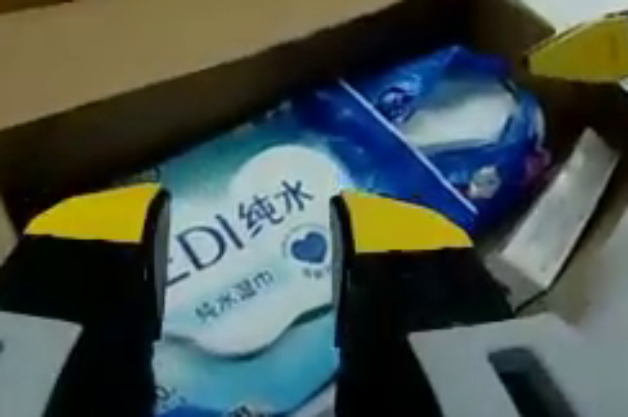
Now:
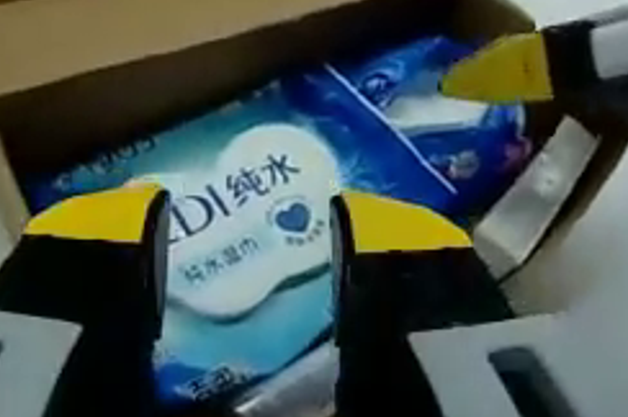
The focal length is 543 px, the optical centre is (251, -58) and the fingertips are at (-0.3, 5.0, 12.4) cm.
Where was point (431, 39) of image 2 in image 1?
[448, 50]
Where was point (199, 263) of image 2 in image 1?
[211, 300]
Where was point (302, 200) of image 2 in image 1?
[317, 228]
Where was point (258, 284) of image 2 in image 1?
[274, 319]
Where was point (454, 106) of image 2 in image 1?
[474, 119]
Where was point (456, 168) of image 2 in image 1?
[477, 186]
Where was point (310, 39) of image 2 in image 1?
[323, 55]
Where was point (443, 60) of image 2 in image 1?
[464, 70]
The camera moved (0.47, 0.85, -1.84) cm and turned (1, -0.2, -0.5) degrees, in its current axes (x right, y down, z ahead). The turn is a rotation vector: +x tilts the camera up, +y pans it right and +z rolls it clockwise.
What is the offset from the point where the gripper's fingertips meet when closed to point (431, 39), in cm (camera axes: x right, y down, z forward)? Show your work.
Same point in image 1: (448, 50)
Lens distortion: significant, but it mostly cancels in the depth
Corrected for the turn = (448, 50) rotated by (-1, 0.2, 0.5) degrees = (450, 62)
Shift in y = 62 - 39 = 23 px
Pixels from centre = 62 - (-58) = 120 px
Depth = (focal length · move down - pixels from centre · move ahead) / shift = (543 · 0.85 - 120 · (-1.84)) / 23 = (461.55 - (-220.8)) / 23 = 682.35 / 23 = 29.7 cm
Right of the camera ≈ 10.3 cm
Down from the camera ≈ 5.6 cm
From the fingertips = (right, down, depth) - fingertips = (10.3, 5.6, 29.7) - (-0.3, 5.0, 12.4) = (10.6, 0.6, 17.3) cm
Between the fingers? no
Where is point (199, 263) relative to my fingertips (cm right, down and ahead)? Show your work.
Same point in image 1: (211, 300)
Lens distortion: too large to triangulate
Estimated depth ≈ 18.2 cm
Right of the camera ≈ -2.0 cm
Down from the camera ≈ 12.3 cm
From the fingertips = (right, down, depth) - fingertips = (-2.0, 12.3, 18.2) - (-0.3, 5.0, 12.4) = (-1.7, 7.3, 5.8) cm
Between the fingers? no
